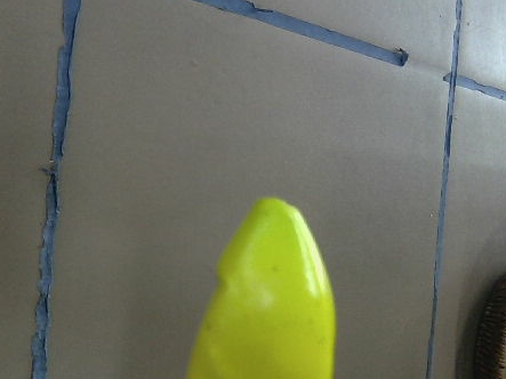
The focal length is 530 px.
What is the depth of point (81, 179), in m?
0.273
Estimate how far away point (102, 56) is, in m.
0.277
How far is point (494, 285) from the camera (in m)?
0.584
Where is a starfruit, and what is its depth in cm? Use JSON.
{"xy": [262, 364], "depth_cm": 11.3}
